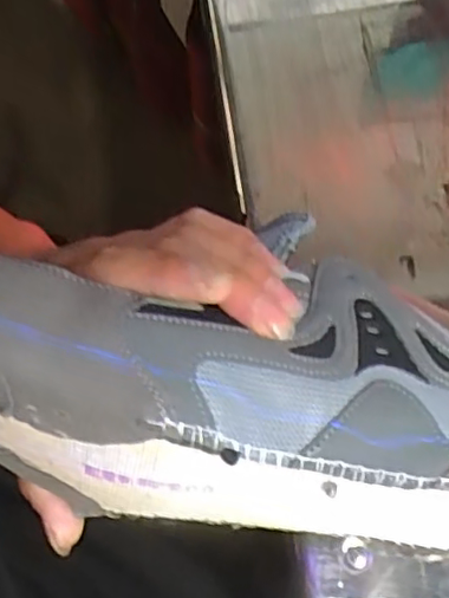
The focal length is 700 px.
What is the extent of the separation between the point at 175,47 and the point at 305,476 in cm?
98.3

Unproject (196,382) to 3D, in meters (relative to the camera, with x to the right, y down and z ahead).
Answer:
(-0.010, 0.030, 0.245)

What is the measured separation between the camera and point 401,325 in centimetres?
31.0

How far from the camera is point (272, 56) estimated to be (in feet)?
1.68

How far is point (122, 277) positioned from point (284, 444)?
0.09 m

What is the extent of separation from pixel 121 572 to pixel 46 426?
0.29m

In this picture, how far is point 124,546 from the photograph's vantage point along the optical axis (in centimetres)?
49.4

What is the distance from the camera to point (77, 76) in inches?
63.32

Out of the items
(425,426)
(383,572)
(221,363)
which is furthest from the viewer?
(383,572)

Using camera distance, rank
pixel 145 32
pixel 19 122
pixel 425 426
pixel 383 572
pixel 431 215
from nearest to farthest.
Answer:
pixel 425 426
pixel 383 572
pixel 431 215
pixel 145 32
pixel 19 122

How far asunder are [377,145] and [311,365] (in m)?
0.23

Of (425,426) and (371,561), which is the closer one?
(425,426)

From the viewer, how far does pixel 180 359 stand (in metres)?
0.24

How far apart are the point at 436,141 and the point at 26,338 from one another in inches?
12.45

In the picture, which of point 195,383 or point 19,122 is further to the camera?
point 19,122

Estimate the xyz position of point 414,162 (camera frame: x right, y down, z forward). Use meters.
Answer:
(0.118, -0.084, 0.447)

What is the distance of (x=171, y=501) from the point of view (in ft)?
0.92

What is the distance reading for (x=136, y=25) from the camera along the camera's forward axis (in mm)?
1205

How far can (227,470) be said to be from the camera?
260mm

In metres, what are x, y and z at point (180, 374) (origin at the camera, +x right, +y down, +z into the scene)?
(-0.015, 0.026, 0.242)

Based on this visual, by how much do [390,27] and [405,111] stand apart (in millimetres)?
98

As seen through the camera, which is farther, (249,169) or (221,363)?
(249,169)

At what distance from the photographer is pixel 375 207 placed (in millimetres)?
443
